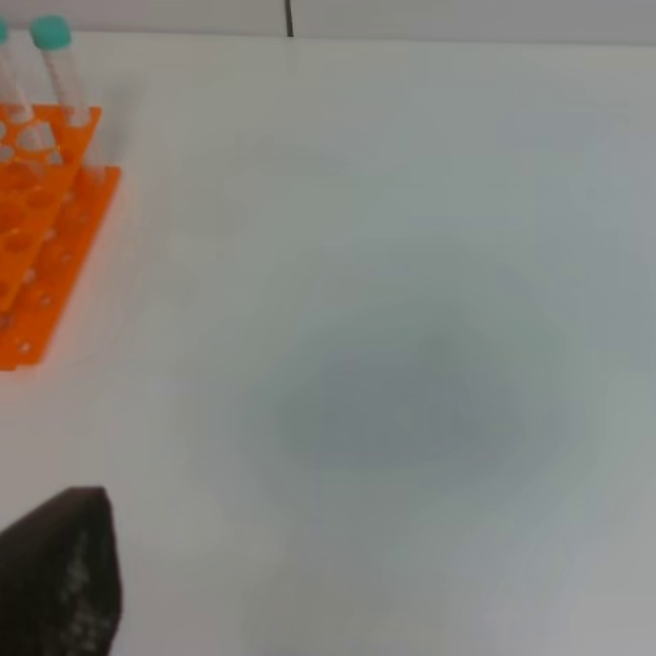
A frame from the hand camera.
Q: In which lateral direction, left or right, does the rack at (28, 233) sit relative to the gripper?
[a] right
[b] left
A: [b]
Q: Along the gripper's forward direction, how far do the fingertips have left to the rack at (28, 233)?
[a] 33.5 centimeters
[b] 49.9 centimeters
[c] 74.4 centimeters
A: [a]
